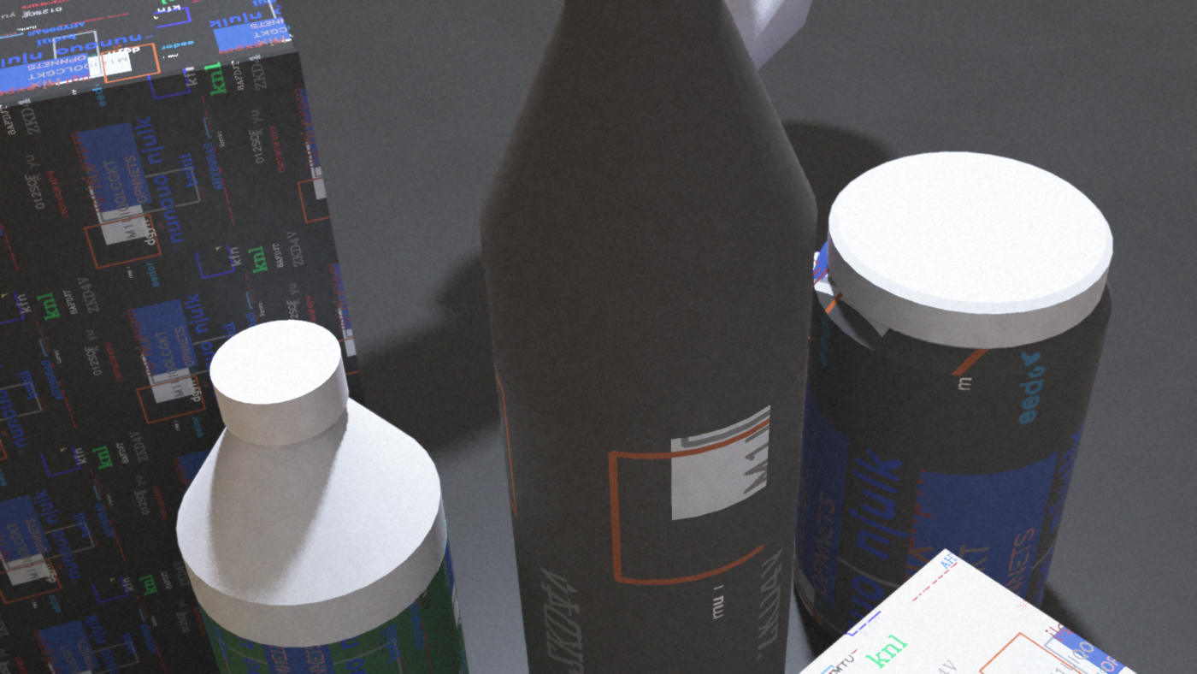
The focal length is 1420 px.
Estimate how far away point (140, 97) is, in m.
0.331
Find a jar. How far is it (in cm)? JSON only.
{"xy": [946, 377], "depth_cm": 36.4}
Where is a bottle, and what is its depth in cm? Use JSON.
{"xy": [315, 523], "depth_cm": 33.4}
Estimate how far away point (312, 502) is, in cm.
33.3
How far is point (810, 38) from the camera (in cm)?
77.1
